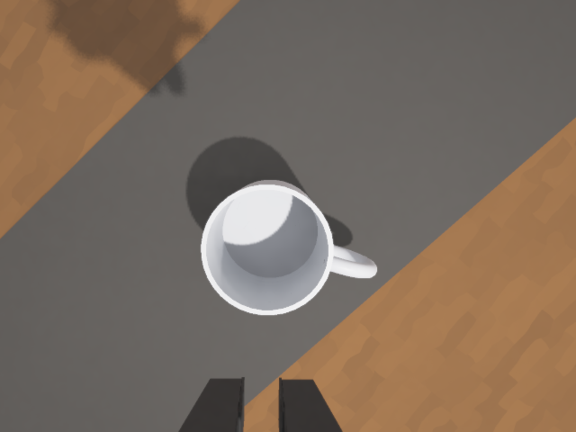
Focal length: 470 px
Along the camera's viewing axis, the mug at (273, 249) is 38 cm out.
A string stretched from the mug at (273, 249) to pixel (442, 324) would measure 15 cm.
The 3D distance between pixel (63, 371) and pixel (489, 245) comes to 37 cm.
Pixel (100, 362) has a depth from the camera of 39 cm.
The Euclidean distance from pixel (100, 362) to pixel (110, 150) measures 18 cm.
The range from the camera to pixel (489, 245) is 39 cm.
